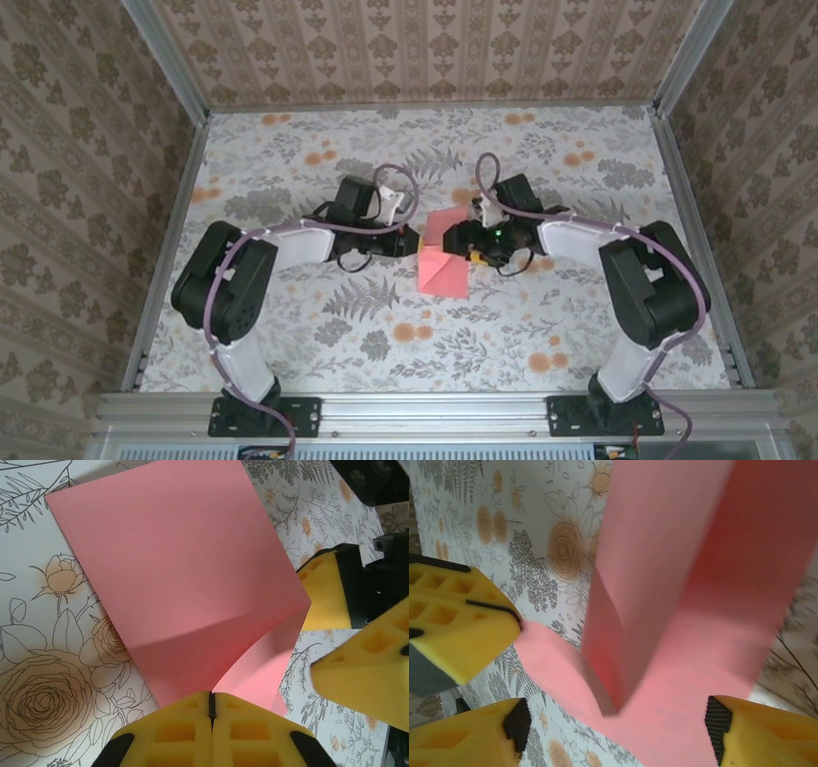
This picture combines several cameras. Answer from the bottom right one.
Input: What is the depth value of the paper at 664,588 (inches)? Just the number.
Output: 4.8
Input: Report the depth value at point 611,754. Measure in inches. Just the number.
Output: 7.0
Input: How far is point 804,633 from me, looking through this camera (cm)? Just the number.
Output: 8.6
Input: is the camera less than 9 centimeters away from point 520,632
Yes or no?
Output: No
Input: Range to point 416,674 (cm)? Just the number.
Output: 11.1
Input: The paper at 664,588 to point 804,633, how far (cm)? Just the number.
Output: 5.9
